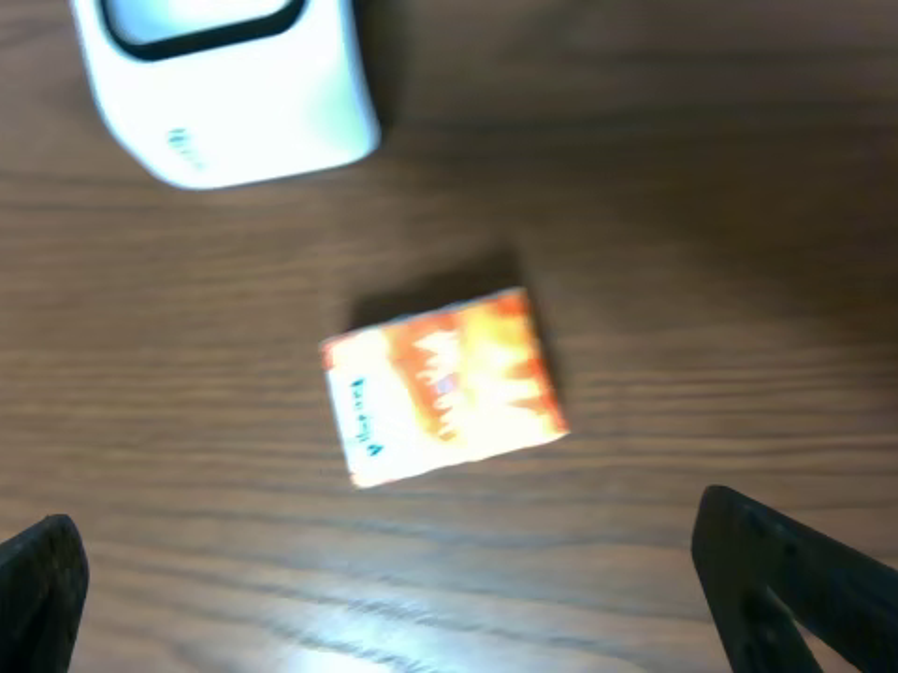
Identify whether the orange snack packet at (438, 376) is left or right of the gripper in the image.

right

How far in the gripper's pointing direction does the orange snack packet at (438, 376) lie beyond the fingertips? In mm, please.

around 111 millimetres

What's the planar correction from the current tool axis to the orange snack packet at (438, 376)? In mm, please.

right 22 millimetres, then down 28 millimetres

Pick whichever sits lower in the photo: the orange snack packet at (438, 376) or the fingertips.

the fingertips

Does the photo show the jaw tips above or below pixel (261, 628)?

above

